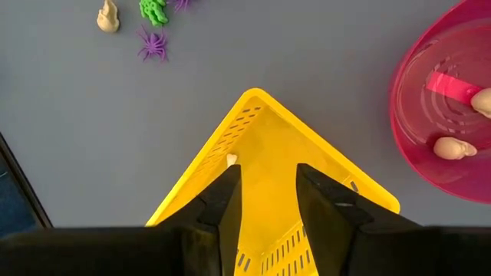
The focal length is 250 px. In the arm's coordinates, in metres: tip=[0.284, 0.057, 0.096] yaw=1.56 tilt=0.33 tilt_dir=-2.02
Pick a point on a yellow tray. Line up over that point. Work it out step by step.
Yellow tray: pixel (268, 153)
Going straight down, the gripper lands at: (293, 134)
Offset right in the image ≈ -0.021 m
Offset up in the image ≈ -0.018 m
Image right, in the arm's axes = (cos(yaw), sin(yaw)) = (cos(1.56), sin(1.56)) = (0.011, 1.000)
Image up, in the arm's axes = (-sin(yaw), cos(yaw)) = (-1.000, 0.011)
Move = offset right * image right + offset up * image up = -0.021 * (0.011, 1.000) + (-0.018) * (-1.000, 0.011) = (0.018, -0.021) m
New position = tip + move = (0.284, 0.057) + (0.018, -0.021) = (0.302, 0.036) m
Length of the move = sqrt(0.018^2 + (-0.021)^2) = 0.028 m
Lined up already (within 0.02 m)? 0.028 >= 0.02, so no
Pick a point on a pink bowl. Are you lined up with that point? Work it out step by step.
Pink bowl: pixel (430, 153)
Going straight down, the gripper lands at: (293, 134)
Offset right in the image ≈ 0.095 m
Offset up in the image ≈ -0.007 m
Image right, in the arm's axes = (cos(yaw), sin(yaw)) = (cos(1.56), sin(1.56)) = (0.011, 1.000)
Image up, in the arm's axes = (-sin(yaw), cos(yaw)) = (-1.000, 0.011)
Move = offset right * image right + offset up * image up = 0.095 * (0.011, 1.000) + (-0.007) * (-1.000, 0.011) = (0.008, 0.095) m
New position = tip + move = (0.284, 0.057) + (0.008, 0.095) = (0.292, 0.152) m
Length of the move = sqrt(0.008^2 + 0.095^2) = 0.095 m
Lined up (within 0.02 m)? 0.095 >= 0.02, so no
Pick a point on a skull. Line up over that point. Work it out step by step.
Skull: pixel (449, 148)
Going straight down, the gripper lands at: (293, 134)
Offset right in the image ≈ 0.103 m
Offset up in the image ≈ -0.001 m
Image right, in the arm's axes = (cos(yaw), sin(yaw)) = (cos(1.56), sin(1.56)) = (0.011, 1.000)
Image up, in the arm's axes = (-sin(yaw), cos(yaw)) = (-1.000, 0.011)
Move = offset right * image right + offset up * image up = 0.103 * (0.011, 1.000) + (-0.001) * (-1.000, 0.011) = (0.002, 0.103) m
New position = tip + move = (0.284, 0.057) + (0.002, 0.103) = (0.286, 0.160) m
Length of the move = sqrt(0.002^2 + 0.103^2) = 0.103 m
Lined up already (within 0.02 m)? 0.103 >= 0.02, so no
